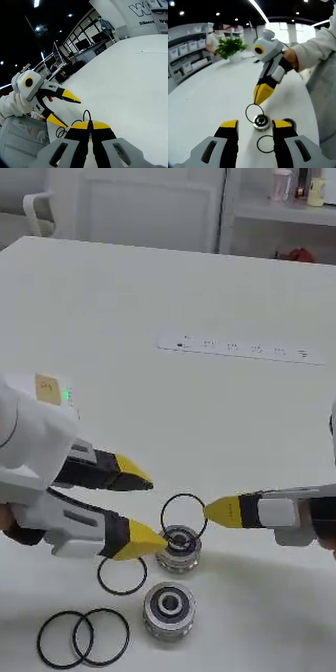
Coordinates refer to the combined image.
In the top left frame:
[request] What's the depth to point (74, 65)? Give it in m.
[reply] Estimated at 2.240 meters.
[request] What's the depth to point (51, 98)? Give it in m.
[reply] Estimated at 0.235 meters.
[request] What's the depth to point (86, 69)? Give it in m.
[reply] Estimated at 0.545 meters.
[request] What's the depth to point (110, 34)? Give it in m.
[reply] Estimated at 1.656 meters.
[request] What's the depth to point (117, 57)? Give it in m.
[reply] Estimated at 0.398 meters.
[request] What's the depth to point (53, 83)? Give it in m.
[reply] Estimated at 0.197 meters.
